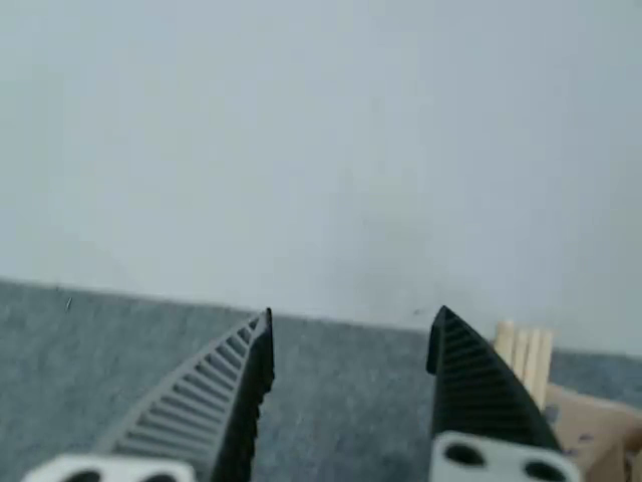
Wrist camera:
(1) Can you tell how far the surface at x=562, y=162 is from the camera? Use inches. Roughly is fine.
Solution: 14
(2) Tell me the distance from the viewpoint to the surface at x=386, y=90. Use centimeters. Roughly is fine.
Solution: 34
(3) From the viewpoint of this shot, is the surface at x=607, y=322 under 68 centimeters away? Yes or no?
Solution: Yes
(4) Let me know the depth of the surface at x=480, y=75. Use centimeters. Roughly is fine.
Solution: 32
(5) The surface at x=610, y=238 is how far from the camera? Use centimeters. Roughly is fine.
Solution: 40
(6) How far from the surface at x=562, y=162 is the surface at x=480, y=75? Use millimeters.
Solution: 100
